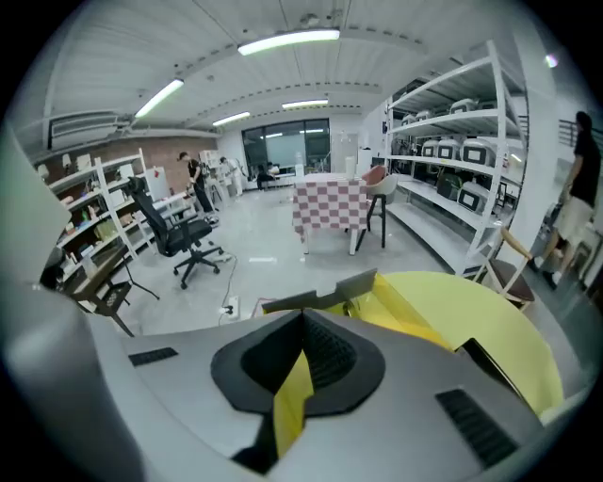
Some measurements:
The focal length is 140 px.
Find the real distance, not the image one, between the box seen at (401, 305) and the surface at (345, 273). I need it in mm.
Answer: 1195 millimetres.
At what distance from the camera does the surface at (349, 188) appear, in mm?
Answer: 1163 millimetres.
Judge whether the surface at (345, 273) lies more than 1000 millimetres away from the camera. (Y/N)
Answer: Y.
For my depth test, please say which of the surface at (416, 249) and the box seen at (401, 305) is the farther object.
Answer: The surface at (416, 249).
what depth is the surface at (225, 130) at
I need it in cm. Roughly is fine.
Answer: 455 centimetres.
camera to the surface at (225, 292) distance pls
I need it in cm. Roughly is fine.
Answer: 123 centimetres.
